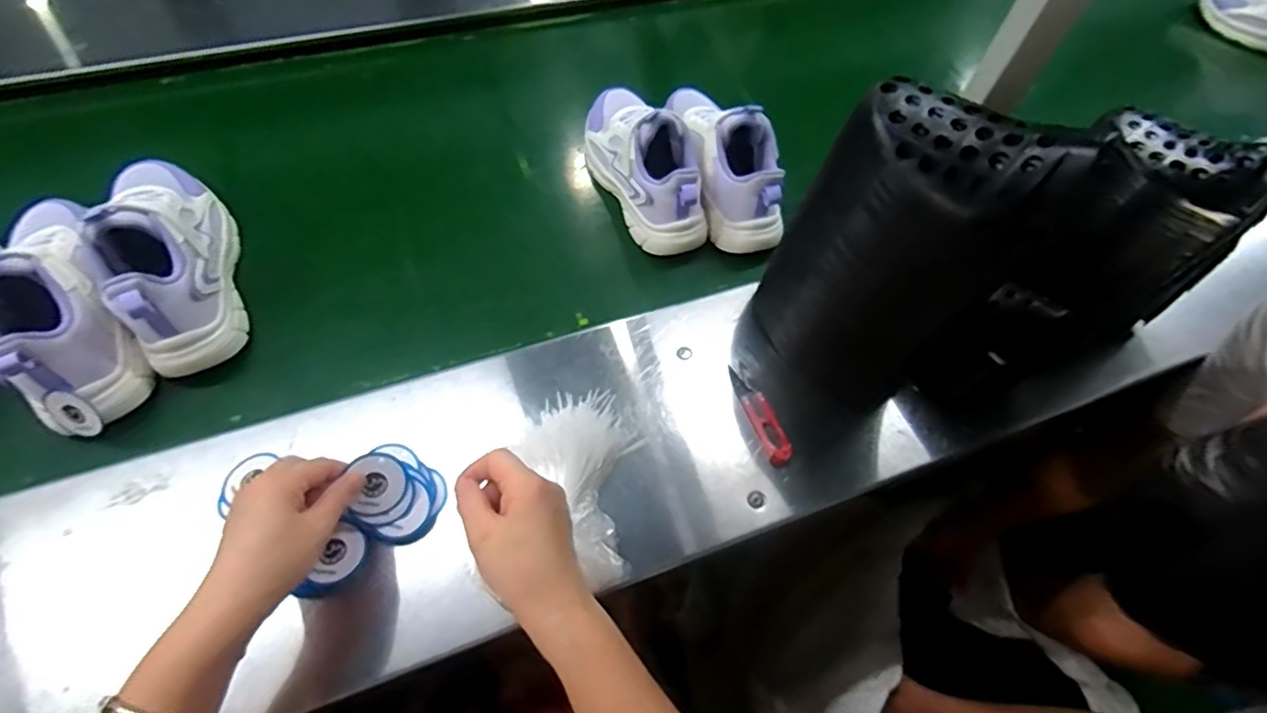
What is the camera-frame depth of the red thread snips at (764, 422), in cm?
52.9
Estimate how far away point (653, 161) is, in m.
0.613
